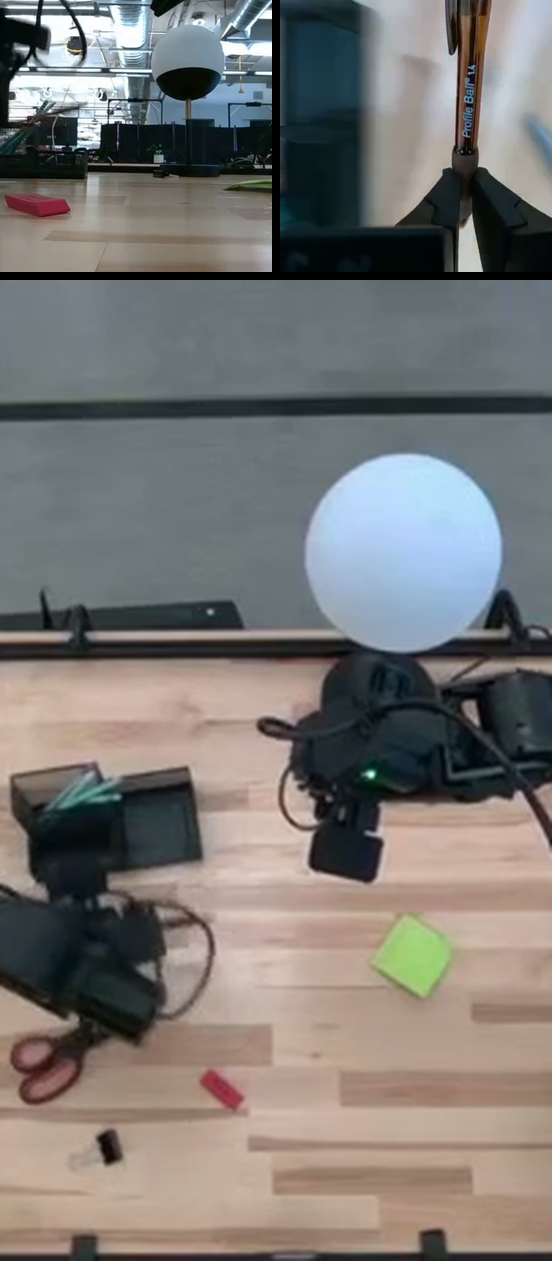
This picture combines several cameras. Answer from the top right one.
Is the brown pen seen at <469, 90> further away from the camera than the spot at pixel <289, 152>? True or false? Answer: false
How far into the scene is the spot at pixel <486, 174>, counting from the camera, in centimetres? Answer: 9.5 centimetres
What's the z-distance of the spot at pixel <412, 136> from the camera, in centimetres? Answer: 19.5 centimetres
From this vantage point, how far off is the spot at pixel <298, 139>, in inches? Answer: 9.9 inches
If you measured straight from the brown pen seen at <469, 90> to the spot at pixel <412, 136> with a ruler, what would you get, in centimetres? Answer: 11.4 centimetres
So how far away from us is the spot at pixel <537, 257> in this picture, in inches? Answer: 1.6 inches
